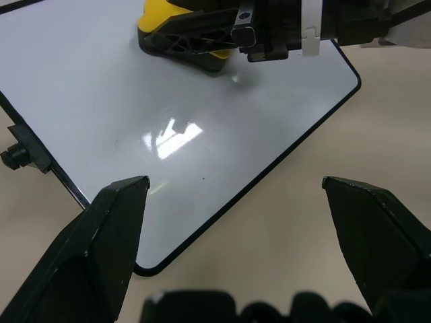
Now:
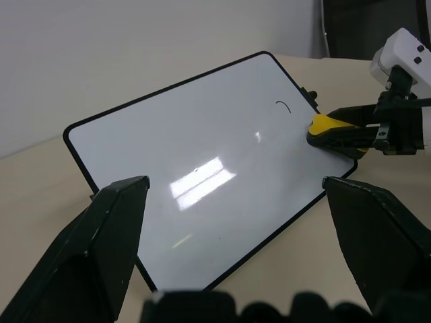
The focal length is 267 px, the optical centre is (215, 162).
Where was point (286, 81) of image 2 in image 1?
out of view
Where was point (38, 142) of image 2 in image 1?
out of view
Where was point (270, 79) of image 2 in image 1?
out of view
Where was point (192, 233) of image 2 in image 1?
hidden
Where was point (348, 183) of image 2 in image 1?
on the gripper
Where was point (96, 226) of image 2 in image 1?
on the gripper
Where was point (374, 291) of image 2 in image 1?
on the gripper
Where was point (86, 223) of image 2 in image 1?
on the gripper
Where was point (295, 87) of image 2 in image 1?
out of view
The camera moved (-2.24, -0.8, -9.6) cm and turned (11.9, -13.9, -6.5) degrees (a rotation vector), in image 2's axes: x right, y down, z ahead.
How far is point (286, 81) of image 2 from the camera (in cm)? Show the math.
In image 1: out of view, so can't triangulate
Estimated depth ≈ 36.5 cm
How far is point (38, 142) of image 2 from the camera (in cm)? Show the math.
In image 1: out of view, so can't triangulate
Estimated depth ≈ 52.3 cm
